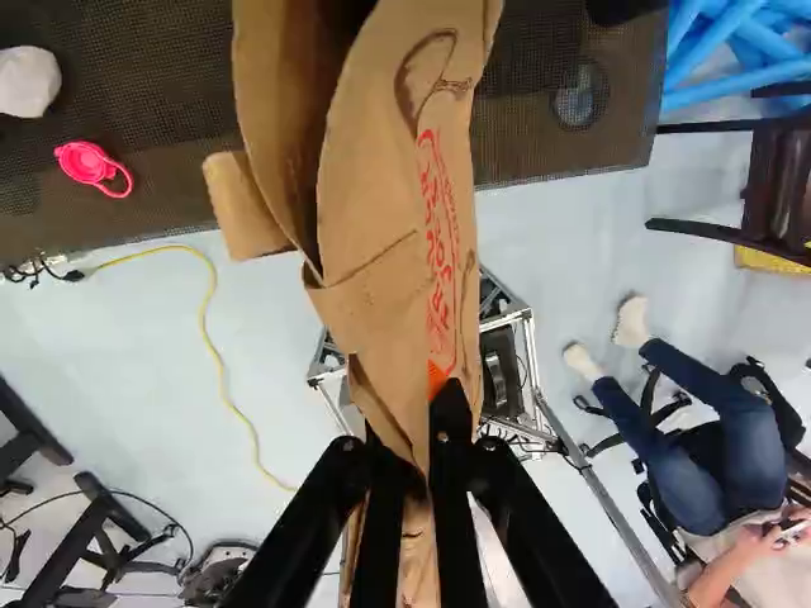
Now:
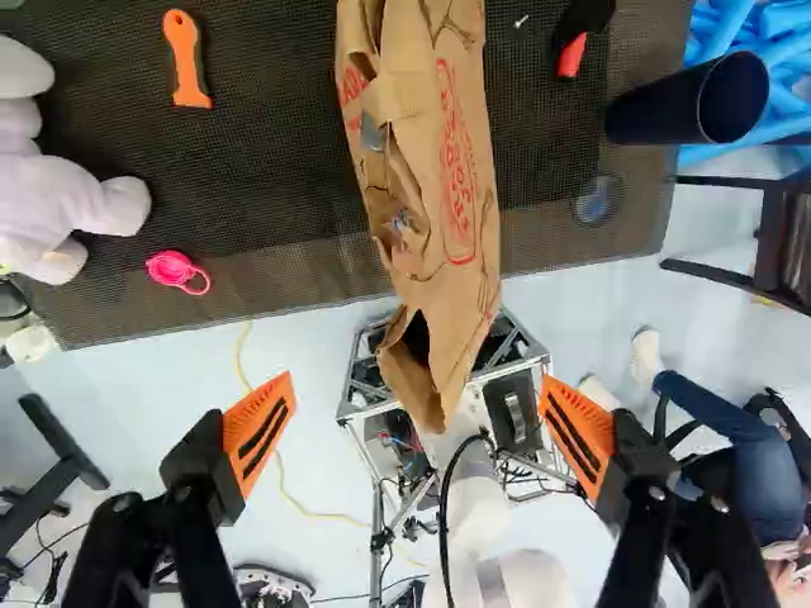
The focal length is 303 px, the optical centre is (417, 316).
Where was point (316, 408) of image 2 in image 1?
[290, 376]
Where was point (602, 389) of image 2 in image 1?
[587, 359]
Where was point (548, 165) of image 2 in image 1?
[523, 46]
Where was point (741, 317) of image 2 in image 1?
[726, 283]
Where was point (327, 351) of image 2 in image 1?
[300, 314]
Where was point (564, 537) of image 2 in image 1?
hidden
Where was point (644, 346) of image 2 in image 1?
[631, 312]
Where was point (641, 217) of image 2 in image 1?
[628, 120]
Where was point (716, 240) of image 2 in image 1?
[703, 200]
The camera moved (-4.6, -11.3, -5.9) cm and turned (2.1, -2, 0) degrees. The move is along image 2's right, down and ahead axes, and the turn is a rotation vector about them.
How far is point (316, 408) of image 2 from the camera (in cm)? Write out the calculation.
In image 1: (290, 376)
Lens distortion: small
With the camera's turn undone = (290, 376) rotated by (-2.1, 2, 0) degrees = (301, 387)
Disparity in y = 387 - 408 = -21 px
Pixels from centre = 387 - 316 = 71 px
Depth = (focal length * move down - pixels from centre * move ahead) / disparity = (303 * (-11.3) - 71 * (-5.9)) / (-21) = (-3423.9 - (-418.9)) / (-21) = -3005 / (-21) = 143.1 cm
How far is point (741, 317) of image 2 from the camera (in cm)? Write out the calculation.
In image 1: (726, 283)
Lens distortion: too large to triangulate
Estimated depth ~ 146.7 cm
